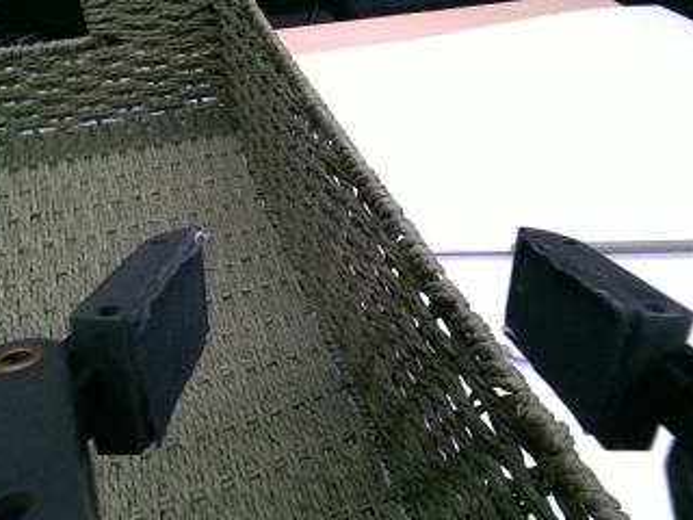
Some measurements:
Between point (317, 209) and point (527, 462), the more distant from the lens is point (317, 209).
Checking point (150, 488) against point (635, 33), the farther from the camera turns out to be point (635, 33).
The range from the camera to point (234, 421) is 221 millimetres.
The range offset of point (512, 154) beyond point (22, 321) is 151 millimetres.
